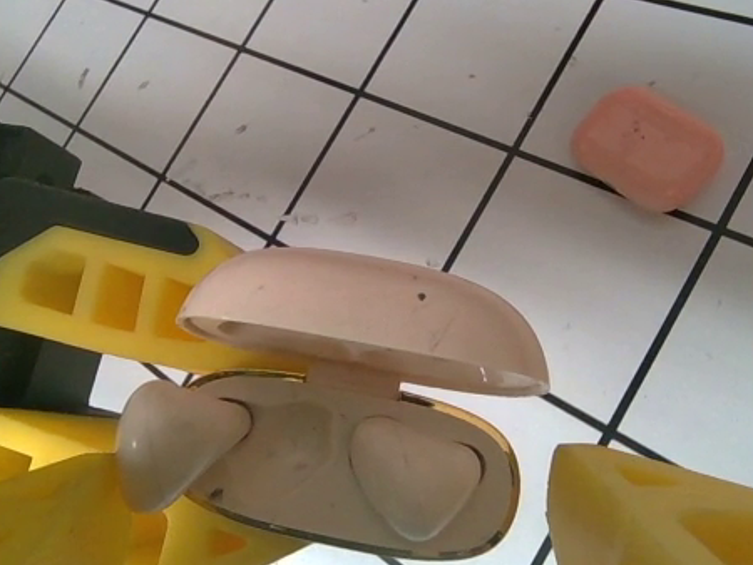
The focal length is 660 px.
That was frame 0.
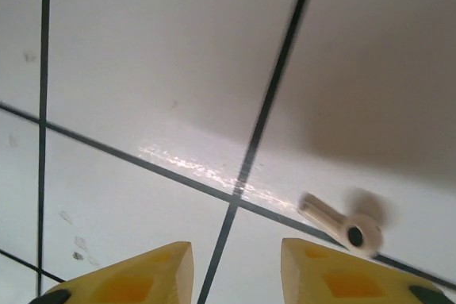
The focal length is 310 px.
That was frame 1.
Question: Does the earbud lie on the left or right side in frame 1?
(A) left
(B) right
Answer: (B) right

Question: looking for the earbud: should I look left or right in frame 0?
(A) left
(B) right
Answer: (A) left

